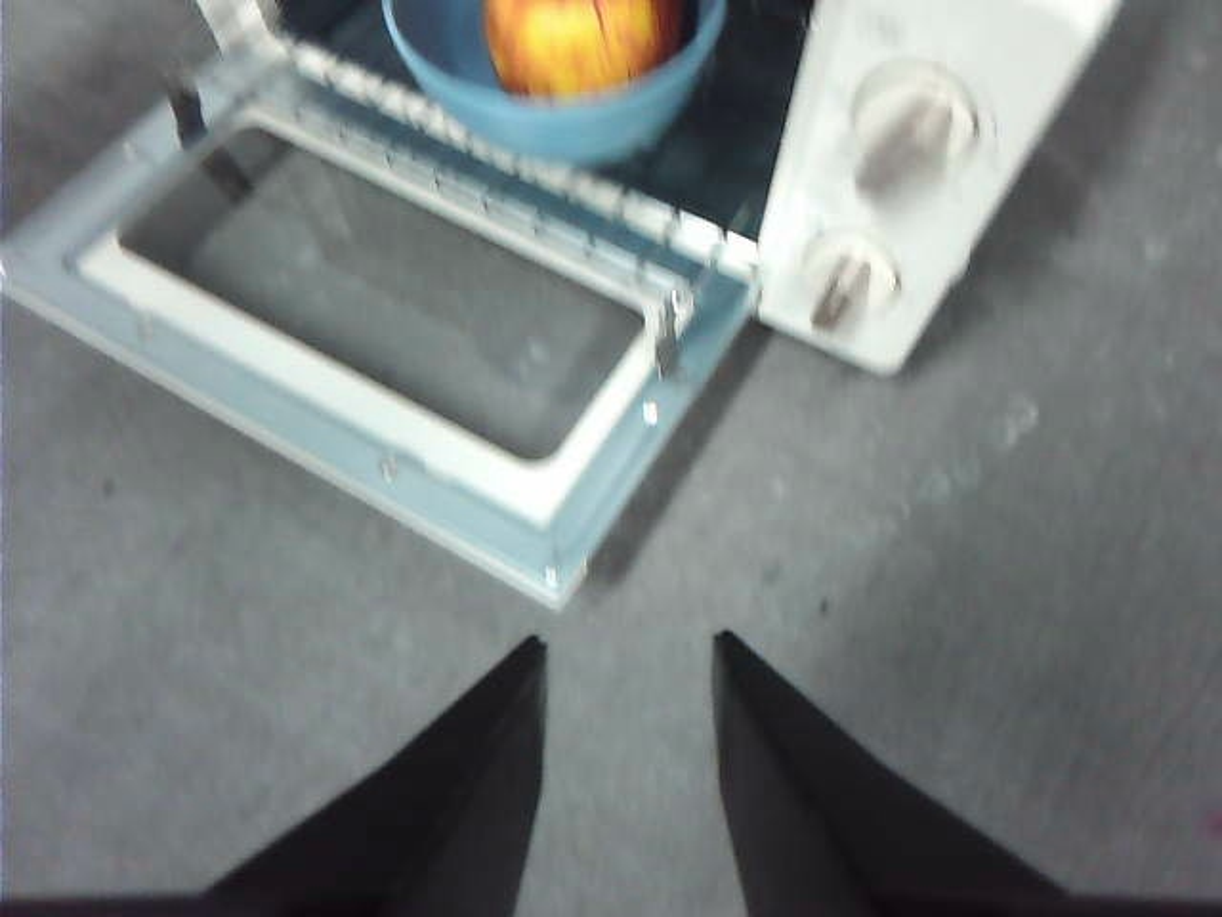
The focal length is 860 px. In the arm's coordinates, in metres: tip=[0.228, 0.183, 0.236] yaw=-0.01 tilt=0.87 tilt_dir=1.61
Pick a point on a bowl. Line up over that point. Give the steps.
Bowl: at (575, 127)
Going straight down, the gripper lands at: (653, 825)
Gap right in the picture ≈ -0.023 m
Gap up in the picture ≈ 0.208 m
Picture right, in the arm's axes = (cos(yaw), sin(yaw)) = (cos(-0.01), sin(-0.01)) = (1.000, -0.010)
Picture up, in the arm's axes = (-sin(yaw), cos(yaw)) = (0.010, 1.000)
Move = gap right × picture right + gap up × picture up = -0.023 × (1.000, -0.010) + 0.208 × (0.010, 1.000) = (-0.021, 0.208) m
Goal = tip + move = (0.228, 0.183) + (-0.021, 0.208) = (0.207, 0.391) m
Length of the move = √((-0.021)² + 0.208²) = 0.209 m
Lined up before the move (within 0.02 m)? 0.209 ≥ 0.02, so no
